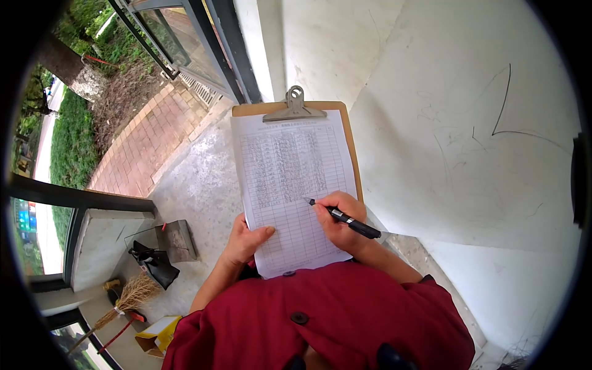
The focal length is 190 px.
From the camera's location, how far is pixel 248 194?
0.310 meters

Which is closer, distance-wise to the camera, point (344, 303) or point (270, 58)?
point (344, 303)

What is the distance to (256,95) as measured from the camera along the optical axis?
1480 millimetres

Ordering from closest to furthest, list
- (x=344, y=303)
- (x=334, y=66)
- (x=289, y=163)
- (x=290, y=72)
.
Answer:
(x=344, y=303)
(x=289, y=163)
(x=334, y=66)
(x=290, y=72)

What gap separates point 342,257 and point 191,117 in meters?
2.869

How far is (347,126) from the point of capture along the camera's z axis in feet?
1.192

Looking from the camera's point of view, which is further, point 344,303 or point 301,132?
point 301,132

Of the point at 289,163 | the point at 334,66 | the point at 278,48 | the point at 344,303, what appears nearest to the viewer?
the point at 344,303

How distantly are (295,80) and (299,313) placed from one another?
123.8 cm

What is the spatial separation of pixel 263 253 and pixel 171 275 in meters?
1.176

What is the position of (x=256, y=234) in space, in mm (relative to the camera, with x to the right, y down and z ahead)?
(-68, 86, 293)

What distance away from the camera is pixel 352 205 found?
0.271m

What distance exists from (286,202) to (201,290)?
0.248 metres

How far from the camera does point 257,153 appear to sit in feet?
1.042

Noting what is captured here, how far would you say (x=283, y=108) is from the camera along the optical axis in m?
0.326

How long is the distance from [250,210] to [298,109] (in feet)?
0.652

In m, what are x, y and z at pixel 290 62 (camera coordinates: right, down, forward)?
(-0.052, -0.708, 0.966)

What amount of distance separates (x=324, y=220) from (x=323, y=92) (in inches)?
36.17

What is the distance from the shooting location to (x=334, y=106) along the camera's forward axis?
1.173 feet

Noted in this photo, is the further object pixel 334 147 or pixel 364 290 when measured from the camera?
pixel 334 147

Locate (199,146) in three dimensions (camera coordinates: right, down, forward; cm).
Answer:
(-89.5, -31.3, 152.3)

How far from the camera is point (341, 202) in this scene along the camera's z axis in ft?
0.901

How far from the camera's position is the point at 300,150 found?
1.103 feet
